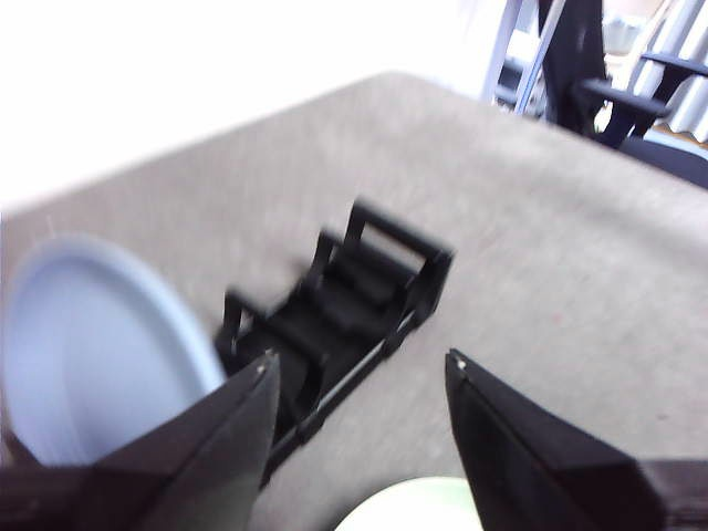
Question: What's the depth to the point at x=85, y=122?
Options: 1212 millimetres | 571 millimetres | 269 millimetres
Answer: 571 millimetres

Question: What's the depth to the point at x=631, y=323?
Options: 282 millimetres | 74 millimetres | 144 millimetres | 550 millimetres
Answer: 550 millimetres

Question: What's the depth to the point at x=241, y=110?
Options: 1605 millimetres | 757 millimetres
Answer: 757 millimetres

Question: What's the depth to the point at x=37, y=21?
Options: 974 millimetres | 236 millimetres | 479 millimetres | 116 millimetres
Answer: 479 millimetres

